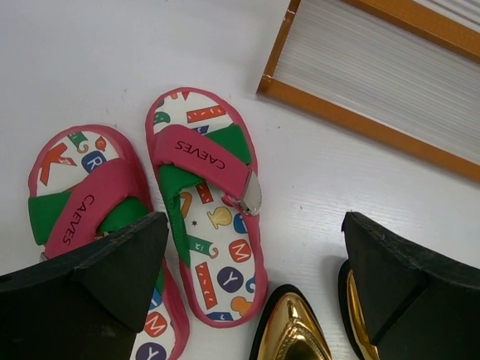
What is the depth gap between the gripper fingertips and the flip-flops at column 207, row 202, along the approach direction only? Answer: 11.3 centimeters
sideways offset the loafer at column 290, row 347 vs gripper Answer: 2.8 centimeters to the right
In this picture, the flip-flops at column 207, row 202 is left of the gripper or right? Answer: left
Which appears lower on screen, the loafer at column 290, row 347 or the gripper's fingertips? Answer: the loafer at column 290, row 347
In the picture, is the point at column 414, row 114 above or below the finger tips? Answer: above
